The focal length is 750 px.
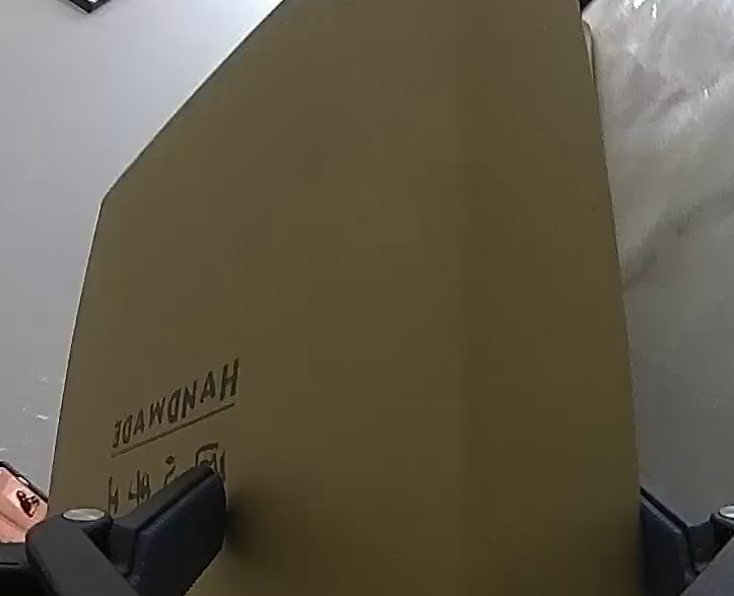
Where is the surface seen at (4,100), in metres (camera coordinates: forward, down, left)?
(1.397, -0.400, 0.743)

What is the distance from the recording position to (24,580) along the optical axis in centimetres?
8.4

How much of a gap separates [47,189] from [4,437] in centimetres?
51.7

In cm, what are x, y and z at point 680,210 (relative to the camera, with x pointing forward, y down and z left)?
(25.1, -3.1, -11.0)

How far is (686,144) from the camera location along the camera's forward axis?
0.896ft

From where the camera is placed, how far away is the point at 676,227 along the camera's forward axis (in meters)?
0.246

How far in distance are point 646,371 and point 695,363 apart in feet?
0.072

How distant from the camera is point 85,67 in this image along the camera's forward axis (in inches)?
62.68

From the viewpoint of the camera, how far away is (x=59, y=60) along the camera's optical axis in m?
1.552

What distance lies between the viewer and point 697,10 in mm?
329

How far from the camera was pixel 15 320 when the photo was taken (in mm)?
1153

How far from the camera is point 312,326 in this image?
0.472 feet

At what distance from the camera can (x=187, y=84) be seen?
5.752ft

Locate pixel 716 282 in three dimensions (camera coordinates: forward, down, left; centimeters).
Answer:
(20.9, -0.5, -10.3)
